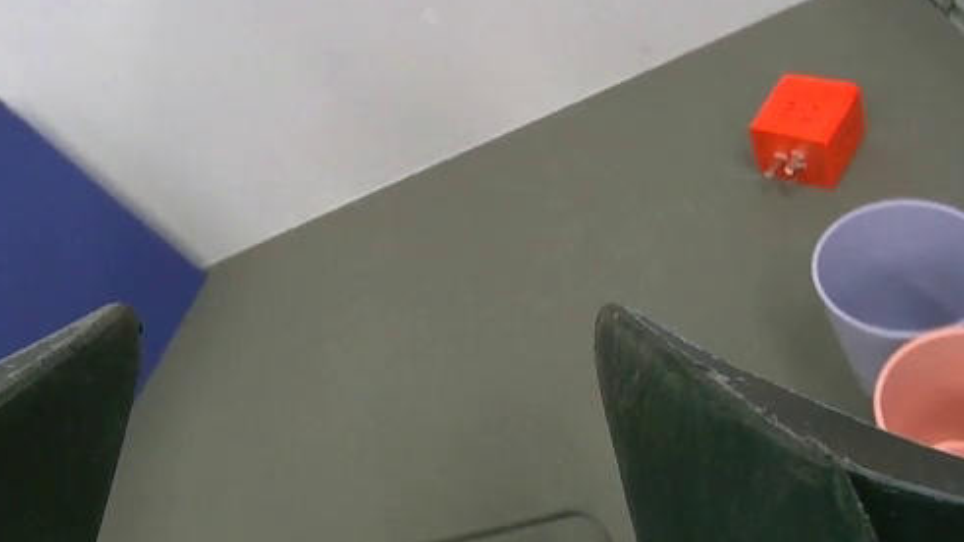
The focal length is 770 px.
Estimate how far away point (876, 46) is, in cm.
65.3
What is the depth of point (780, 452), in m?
0.082
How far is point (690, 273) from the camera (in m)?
0.611
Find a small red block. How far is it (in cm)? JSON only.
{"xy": [809, 122], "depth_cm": 57.2}
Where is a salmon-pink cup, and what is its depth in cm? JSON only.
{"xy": [945, 387], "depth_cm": 40.4}
